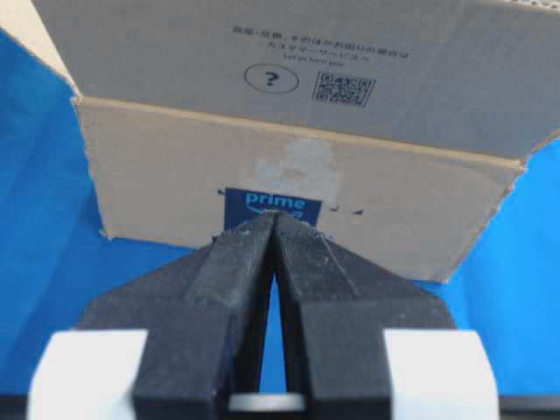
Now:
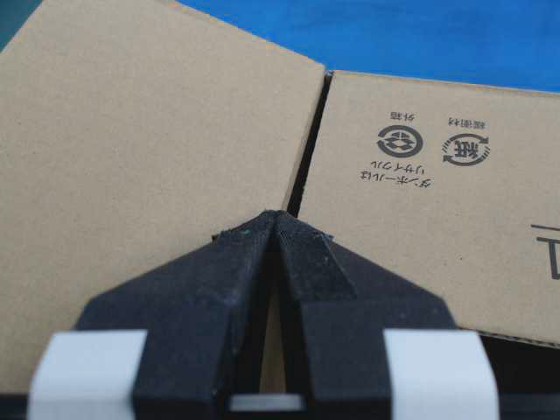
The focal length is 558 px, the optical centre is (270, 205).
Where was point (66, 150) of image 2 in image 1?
out of view
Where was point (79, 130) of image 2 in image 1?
out of view
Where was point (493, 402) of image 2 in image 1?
on the gripper
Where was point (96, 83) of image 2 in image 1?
out of view
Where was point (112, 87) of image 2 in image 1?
out of view
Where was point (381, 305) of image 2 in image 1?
on the gripper
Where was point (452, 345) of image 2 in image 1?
on the gripper
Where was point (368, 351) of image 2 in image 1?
on the gripper
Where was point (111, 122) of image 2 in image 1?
out of view
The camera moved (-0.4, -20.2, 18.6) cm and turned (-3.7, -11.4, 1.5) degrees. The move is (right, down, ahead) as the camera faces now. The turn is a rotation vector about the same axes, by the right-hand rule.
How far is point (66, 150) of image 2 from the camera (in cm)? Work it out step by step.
Same point in image 1: out of view, so can't triangulate
Depth: about 15.5 cm
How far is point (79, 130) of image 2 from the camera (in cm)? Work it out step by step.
Same point in image 1: out of view, so can't triangulate
Depth: about 15.8 cm
